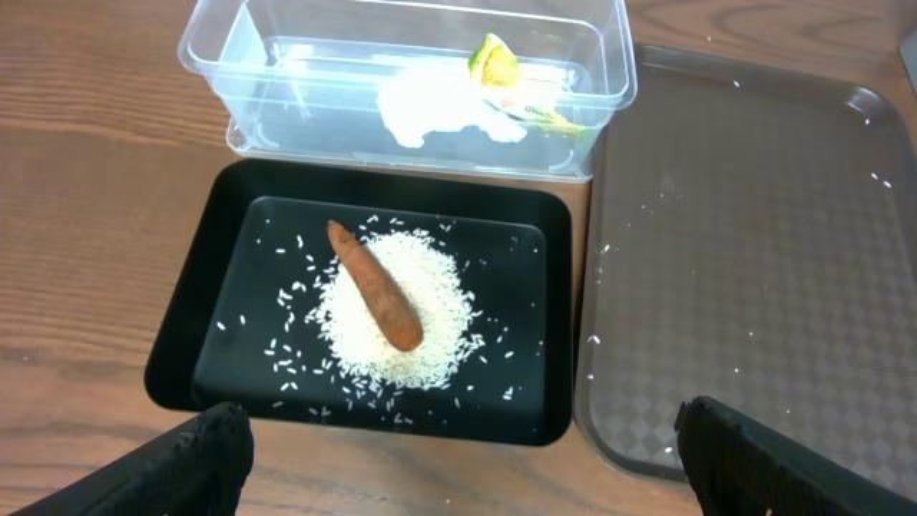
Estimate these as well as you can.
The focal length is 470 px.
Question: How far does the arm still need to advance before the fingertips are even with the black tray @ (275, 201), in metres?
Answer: 0.296m

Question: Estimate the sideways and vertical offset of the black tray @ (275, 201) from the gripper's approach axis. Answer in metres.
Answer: left: 0.155m; down: 0.055m

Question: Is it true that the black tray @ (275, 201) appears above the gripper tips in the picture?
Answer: yes

